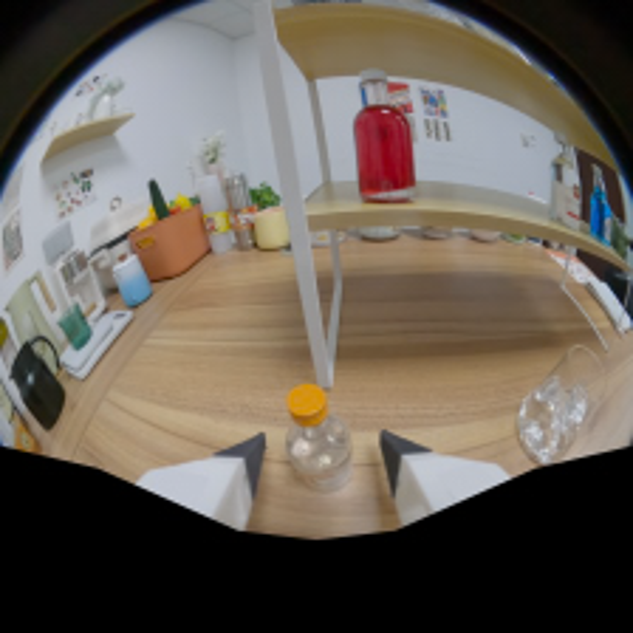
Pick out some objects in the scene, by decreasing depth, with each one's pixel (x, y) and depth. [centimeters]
yellow plant pot: [272, 233], 53.8 cm
brown leather basket: [168, 247], 48.7 cm
clear bottle with orange cap: [317, 445], 11.4 cm
red liquid bottle: [382, 139], 11.2 cm

